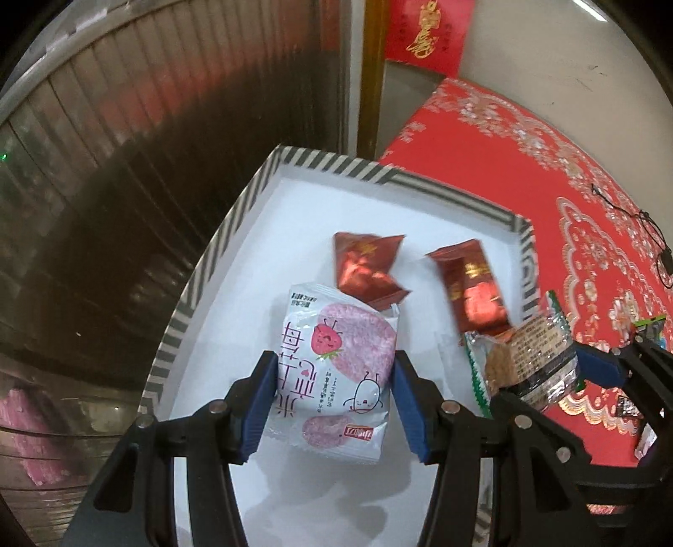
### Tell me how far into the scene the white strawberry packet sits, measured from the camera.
10.1 cm.

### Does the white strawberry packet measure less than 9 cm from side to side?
Yes.

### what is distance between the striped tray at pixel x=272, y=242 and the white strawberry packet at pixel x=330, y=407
13.1 cm.

